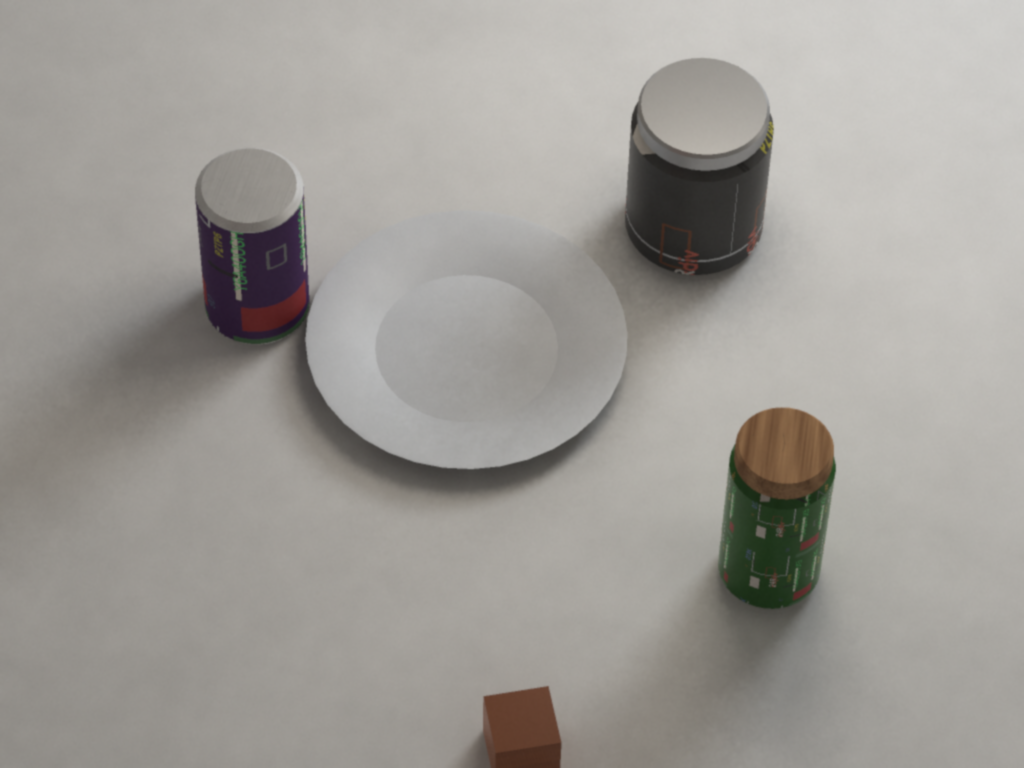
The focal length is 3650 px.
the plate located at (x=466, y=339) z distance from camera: 2.29 metres
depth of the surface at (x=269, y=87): 2.42 metres
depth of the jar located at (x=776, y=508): 2.09 metres
